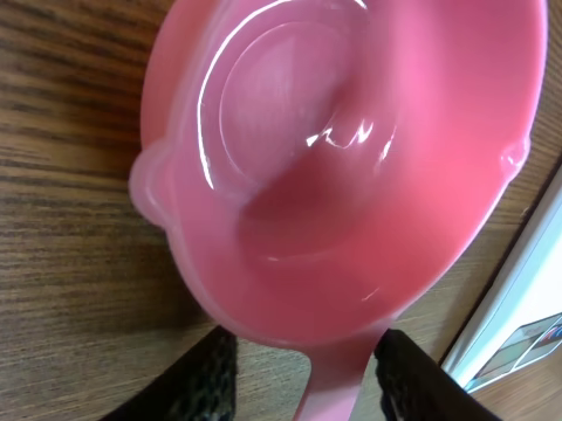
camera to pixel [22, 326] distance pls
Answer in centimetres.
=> roughly 8.0 cm
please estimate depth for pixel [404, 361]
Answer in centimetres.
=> roughly 7.4 cm
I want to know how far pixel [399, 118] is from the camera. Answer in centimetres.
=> roughly 9.0 cm
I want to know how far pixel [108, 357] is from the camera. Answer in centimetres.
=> roughly 9.3 cm
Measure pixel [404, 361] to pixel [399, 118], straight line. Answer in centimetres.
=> roughly 5.5 cm
